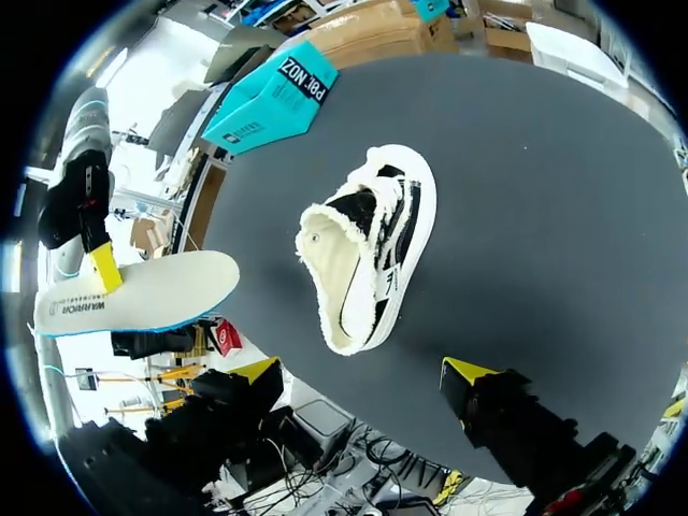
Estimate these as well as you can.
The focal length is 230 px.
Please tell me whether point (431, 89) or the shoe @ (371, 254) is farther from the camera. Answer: Point (431, 89) is further away.
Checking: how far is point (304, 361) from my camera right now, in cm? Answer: Estimated at 33.1cm.
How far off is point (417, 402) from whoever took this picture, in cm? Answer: About 23.8cm.
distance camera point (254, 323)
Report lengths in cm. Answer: Estimated at 40.5cm.
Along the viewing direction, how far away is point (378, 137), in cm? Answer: 31.7cm or so.
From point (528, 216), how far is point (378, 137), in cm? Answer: 25.4cm or so.
